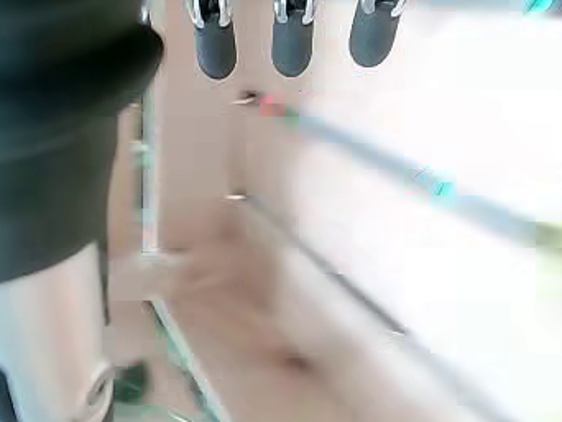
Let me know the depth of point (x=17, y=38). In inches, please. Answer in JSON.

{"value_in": 1.8}

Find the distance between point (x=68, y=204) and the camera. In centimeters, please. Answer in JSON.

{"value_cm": 6.2}

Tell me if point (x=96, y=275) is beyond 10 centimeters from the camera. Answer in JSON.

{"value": false}

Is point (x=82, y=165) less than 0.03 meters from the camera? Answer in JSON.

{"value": false}

